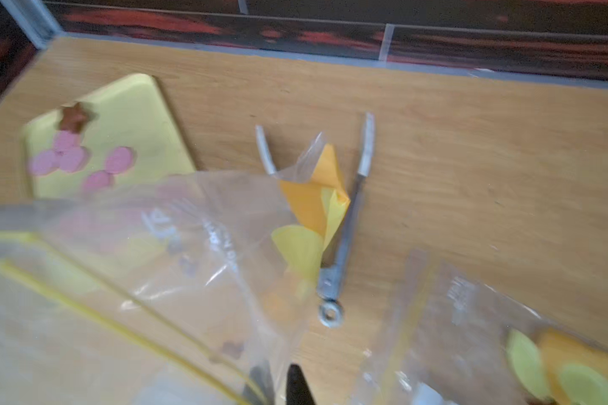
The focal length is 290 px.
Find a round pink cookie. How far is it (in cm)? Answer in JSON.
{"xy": [72, 160], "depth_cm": 41.9}
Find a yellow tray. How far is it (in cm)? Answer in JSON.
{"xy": [132, 119], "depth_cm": 44.5}
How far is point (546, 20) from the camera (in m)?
0.35
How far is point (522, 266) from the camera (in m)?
0.29
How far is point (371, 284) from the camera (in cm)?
29.6
